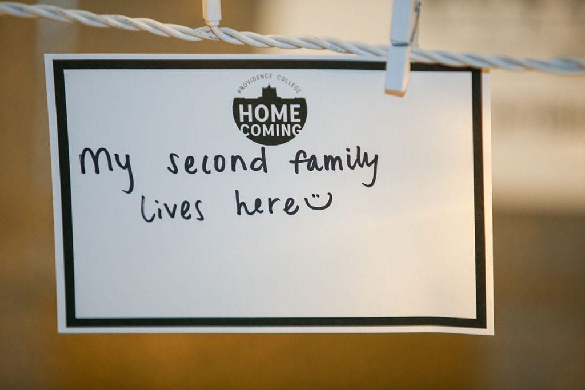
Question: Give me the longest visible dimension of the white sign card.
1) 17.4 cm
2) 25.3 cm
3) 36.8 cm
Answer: 1)

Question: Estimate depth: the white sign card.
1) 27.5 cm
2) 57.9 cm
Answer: 1)

